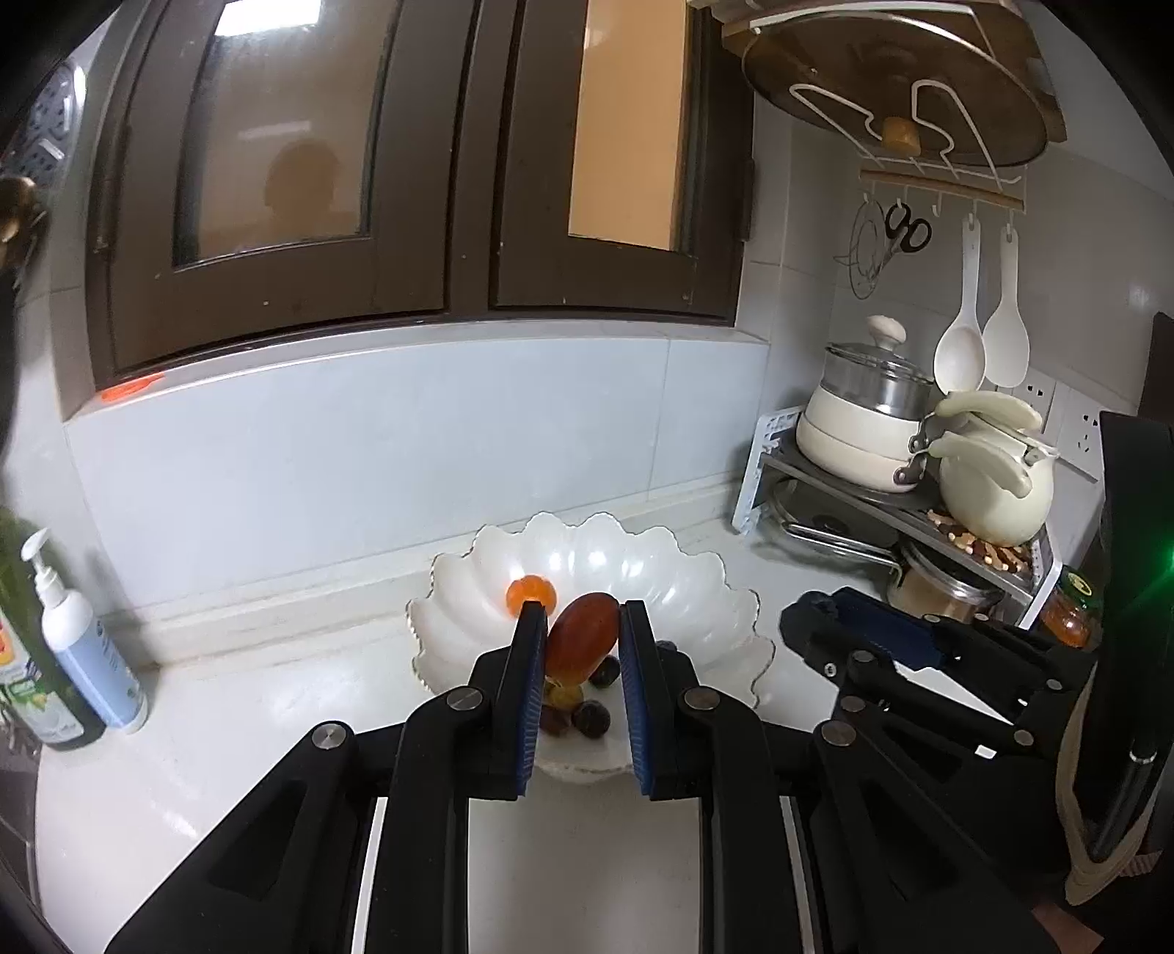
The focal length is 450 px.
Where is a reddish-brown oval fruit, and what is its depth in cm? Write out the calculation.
Location: (585, 630)
Edges: (551, 677), (612, 596)
Size in pixels = √((612 - 551)² + (677 - 596)²) = 101 px
True size ≈ 2.8 cm
Depth = focal length · true size / size in pixels = 450 · 2.8 / 101 = 12.5 cm
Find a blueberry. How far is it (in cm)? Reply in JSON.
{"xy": [593, 720], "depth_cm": 29.8}
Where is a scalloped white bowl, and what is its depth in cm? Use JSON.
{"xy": [687, 594], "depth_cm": 41.6}
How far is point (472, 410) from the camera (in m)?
0.380
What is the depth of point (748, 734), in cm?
6.7
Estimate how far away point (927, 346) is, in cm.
40.4
